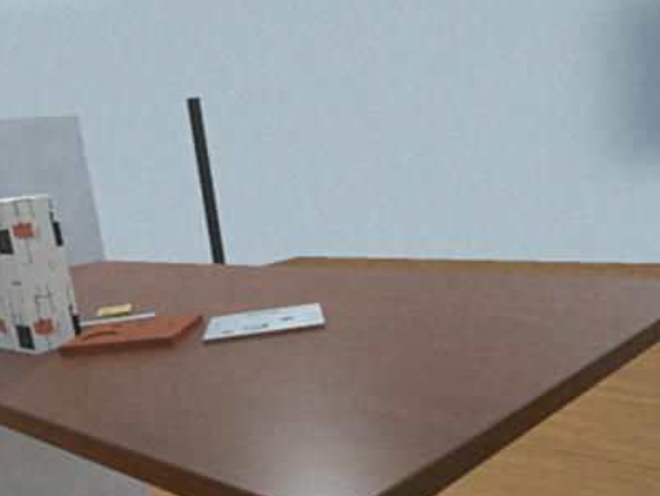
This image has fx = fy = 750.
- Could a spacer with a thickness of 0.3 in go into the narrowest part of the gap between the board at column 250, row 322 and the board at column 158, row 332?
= Yes.
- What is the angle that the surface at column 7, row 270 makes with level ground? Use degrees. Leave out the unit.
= 90
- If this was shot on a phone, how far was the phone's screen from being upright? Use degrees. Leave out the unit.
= 7
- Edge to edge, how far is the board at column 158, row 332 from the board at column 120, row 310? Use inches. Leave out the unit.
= 4.0
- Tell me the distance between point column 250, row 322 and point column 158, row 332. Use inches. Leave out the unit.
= 5.1
